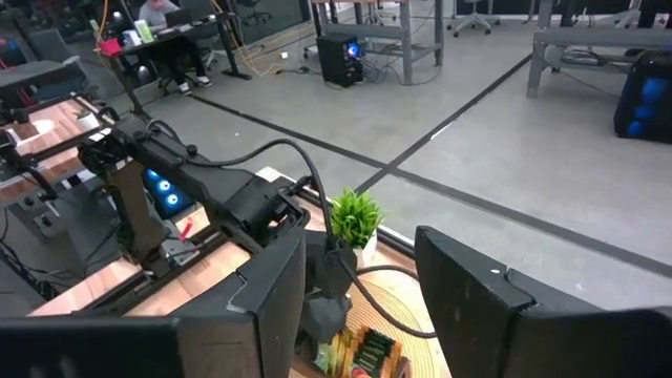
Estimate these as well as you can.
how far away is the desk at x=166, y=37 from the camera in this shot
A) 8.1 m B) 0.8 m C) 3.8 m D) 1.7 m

C

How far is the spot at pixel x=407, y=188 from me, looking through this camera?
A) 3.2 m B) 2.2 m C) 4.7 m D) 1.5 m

B

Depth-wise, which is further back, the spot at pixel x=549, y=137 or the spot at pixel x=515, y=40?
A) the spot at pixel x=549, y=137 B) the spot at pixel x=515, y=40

B

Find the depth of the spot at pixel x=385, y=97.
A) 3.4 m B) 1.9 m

A

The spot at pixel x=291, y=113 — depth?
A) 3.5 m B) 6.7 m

A

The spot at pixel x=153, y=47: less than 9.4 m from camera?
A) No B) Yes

B

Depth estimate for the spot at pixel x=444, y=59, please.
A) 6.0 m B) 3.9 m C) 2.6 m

B

